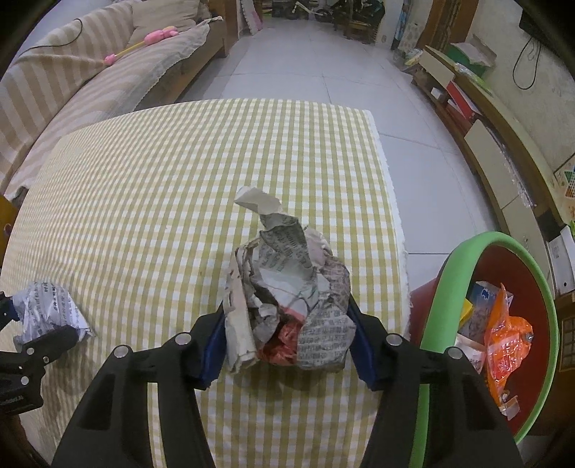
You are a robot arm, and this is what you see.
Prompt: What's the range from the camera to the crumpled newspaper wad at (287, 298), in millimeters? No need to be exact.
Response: 77 mm

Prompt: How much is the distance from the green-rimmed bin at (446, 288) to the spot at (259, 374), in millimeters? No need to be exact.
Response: 117 mm

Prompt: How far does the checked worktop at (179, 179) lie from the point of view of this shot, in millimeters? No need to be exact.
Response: 147 mm

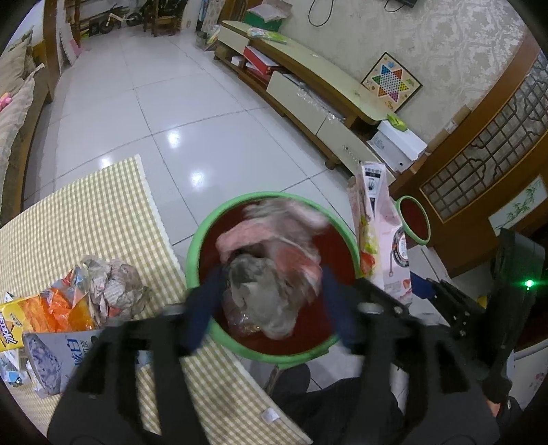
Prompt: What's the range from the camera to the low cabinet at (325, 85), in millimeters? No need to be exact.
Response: 871 mm

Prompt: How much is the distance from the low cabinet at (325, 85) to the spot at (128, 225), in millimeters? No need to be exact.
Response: 1017 mm

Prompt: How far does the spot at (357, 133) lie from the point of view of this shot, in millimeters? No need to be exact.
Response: 919 mm

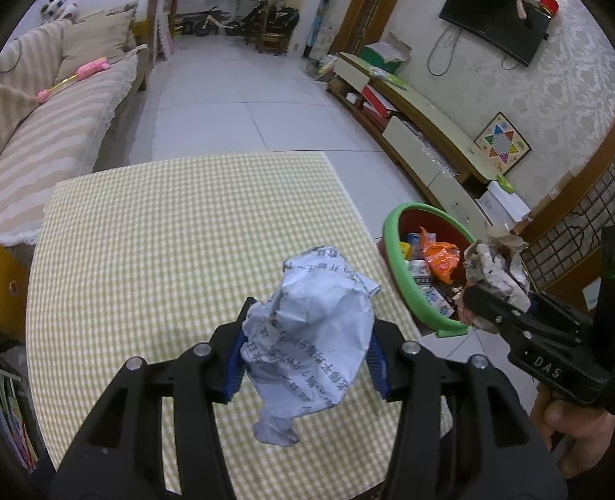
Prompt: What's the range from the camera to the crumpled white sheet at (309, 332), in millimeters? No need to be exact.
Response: 82 mm

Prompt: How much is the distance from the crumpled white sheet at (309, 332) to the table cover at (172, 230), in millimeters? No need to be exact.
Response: 262 mm

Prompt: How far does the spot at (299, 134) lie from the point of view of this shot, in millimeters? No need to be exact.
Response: 1248 mm

